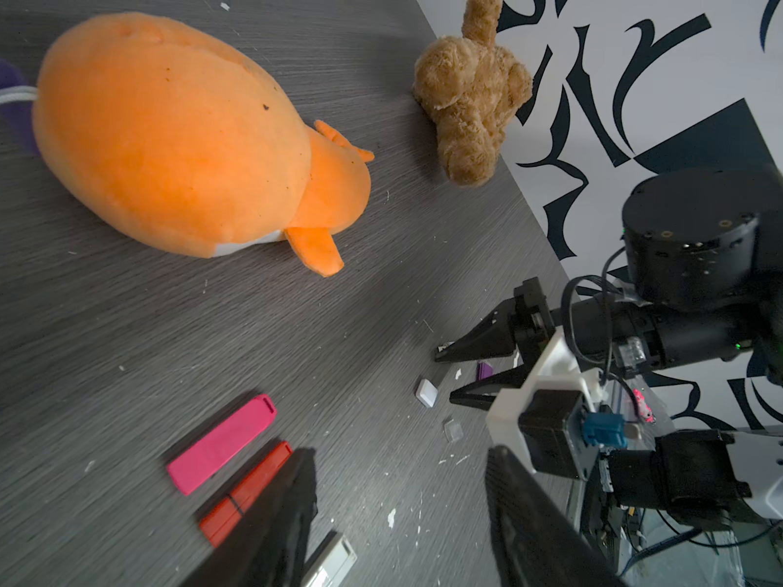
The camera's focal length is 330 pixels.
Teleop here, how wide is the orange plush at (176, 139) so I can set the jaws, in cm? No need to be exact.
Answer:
10 centimetres
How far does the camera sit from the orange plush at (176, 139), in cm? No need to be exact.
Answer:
14 centimetres
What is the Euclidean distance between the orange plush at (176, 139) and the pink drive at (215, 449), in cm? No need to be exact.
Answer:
15 centimetres
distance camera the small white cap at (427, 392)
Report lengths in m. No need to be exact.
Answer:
0.29 metres
